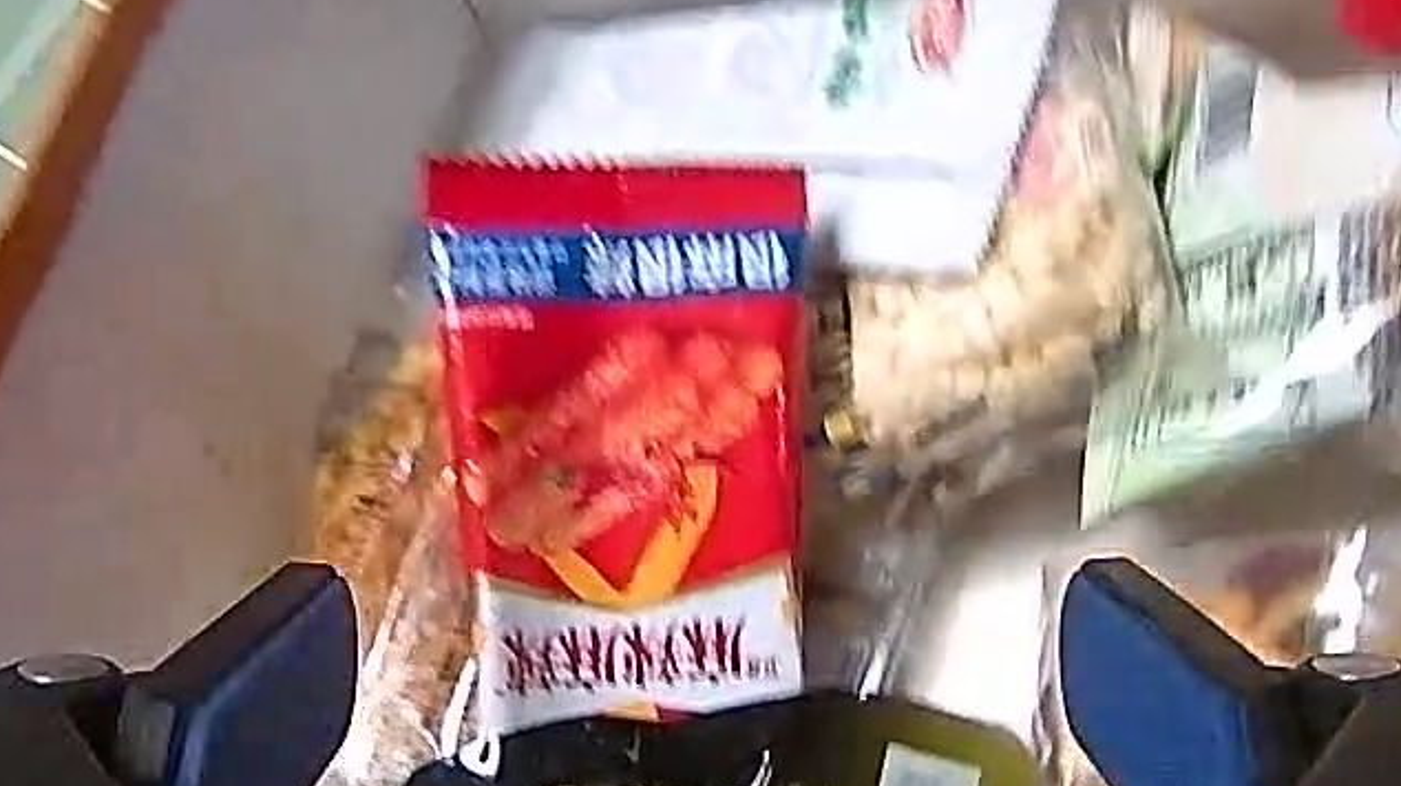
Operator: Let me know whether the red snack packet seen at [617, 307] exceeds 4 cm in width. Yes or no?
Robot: yes
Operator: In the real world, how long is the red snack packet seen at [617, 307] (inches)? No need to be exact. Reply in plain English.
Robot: Measured along its longest side, the red snack packet seen at [617, 307] is about 3 in.
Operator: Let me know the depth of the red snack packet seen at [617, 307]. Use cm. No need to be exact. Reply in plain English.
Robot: The camera is separated from the red snack packet seen at [617, 307] by 26 cm.
